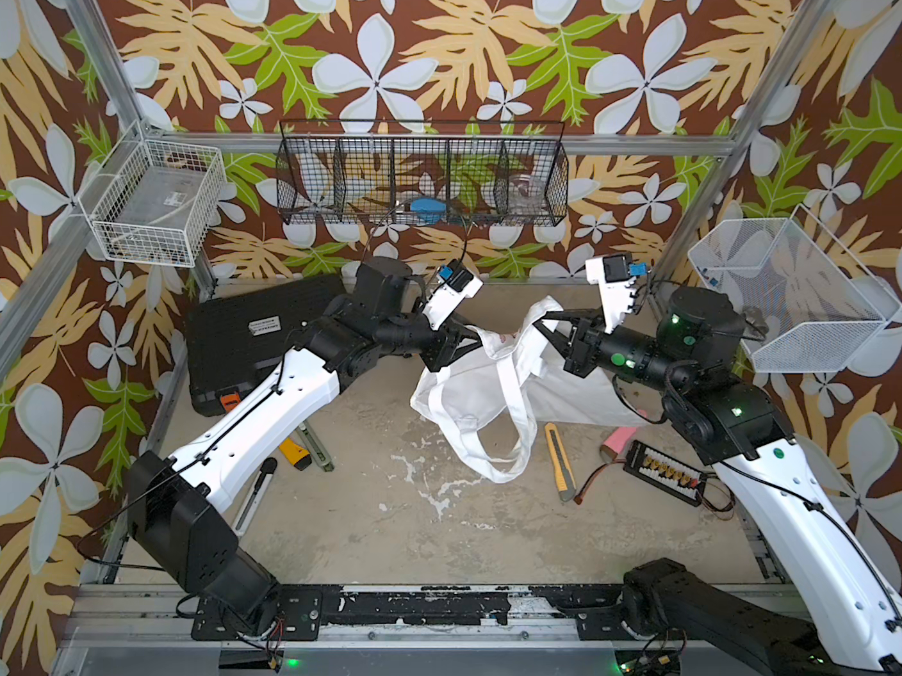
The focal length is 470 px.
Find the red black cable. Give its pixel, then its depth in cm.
(594, 472), 90.9 cm
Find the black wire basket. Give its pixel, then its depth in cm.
(482, 173), 99.3 cm
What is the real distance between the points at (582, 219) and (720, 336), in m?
0.743
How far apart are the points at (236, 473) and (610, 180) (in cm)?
96.1
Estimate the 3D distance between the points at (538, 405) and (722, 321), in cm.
44.6
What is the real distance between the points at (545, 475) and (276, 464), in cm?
52.3
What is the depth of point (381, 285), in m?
0.548
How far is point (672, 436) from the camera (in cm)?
96.2
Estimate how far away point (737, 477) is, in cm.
42.1
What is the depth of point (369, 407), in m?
1.005
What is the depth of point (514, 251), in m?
1.198
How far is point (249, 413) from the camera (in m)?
0.473
